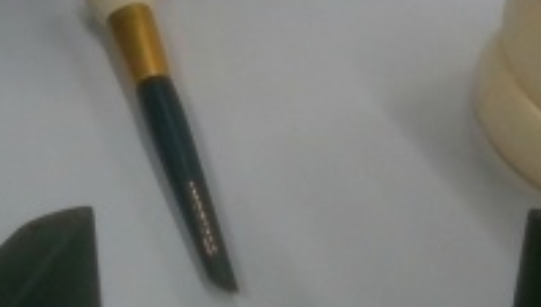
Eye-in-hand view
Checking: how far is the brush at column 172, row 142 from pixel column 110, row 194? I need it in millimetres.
Somewhere around 31 millimetres.
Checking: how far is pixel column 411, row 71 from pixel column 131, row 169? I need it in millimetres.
Somewhere around 136 millimetres.
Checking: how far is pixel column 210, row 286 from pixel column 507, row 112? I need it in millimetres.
Somewhere around 132 millimetres.
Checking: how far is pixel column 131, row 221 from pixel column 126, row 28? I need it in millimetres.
Somewhere around 91 millimetres.
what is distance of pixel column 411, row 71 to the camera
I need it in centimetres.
Estimated at 28.0 centimetres.
